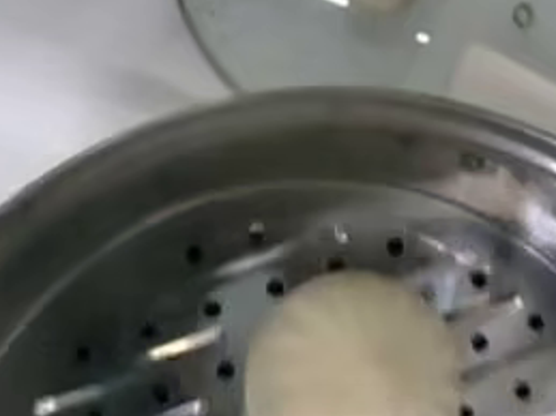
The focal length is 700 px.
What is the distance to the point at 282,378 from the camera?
0.23 metres

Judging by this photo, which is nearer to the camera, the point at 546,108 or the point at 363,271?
the point at 546,108

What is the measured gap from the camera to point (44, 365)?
0.830ft

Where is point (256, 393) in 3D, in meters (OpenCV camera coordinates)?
(-0.007, 0.062, 0.232)

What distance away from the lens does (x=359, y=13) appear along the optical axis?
46.0 centimetres

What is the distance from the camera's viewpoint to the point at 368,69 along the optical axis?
1.477ft

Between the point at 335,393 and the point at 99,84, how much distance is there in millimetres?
290

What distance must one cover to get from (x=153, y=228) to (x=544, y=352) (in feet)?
0.51

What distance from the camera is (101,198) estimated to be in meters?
0.21

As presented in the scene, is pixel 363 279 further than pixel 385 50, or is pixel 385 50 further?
pixel 385 50

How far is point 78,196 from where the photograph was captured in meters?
0.20

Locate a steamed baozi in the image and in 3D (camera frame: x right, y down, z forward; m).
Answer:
(346, 382), at (0.022, 0.056, 0.221)

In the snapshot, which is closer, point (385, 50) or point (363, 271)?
point (363, 271)

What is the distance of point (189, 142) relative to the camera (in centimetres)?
20.9

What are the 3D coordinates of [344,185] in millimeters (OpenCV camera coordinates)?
(25, -8, 262)

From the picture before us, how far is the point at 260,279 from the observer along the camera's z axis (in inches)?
10.49

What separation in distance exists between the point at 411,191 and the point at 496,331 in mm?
64

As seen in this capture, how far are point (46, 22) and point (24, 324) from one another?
264 mm
